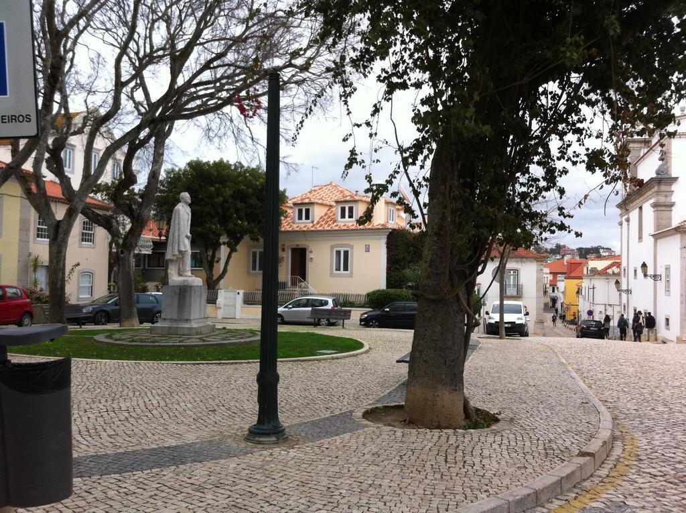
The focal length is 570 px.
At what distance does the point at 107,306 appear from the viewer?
2375 centimetres

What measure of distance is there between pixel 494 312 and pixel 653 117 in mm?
23726

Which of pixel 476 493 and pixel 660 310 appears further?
pixel 660 310

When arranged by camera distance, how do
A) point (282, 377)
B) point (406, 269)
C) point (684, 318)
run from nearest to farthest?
point (282, 377) → point (684, 318) → point (406, 269)

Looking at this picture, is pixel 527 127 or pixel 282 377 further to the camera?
pixel 282 377

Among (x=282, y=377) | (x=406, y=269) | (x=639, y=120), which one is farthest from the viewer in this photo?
(x=406, y=269)

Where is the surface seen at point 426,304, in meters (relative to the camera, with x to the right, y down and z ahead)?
(1.03, 0.59, 7.00)

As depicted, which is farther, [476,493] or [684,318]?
[684,318]

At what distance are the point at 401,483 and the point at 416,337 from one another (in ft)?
8.22

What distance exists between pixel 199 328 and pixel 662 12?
12390 mm

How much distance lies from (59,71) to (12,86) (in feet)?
45.9

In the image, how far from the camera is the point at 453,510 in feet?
13.8

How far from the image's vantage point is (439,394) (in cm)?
687

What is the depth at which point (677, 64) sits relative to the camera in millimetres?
6457

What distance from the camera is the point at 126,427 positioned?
647 centimetres

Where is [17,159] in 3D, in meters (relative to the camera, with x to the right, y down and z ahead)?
(-8.26, -2.44, 14.40)

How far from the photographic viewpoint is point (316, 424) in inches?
267

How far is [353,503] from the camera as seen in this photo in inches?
168

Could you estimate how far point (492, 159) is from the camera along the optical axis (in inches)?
256

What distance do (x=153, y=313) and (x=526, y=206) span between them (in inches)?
803

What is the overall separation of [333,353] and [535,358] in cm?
531

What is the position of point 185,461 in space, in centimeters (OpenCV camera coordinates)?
(-145, 188, 521)

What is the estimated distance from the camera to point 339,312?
24.4m
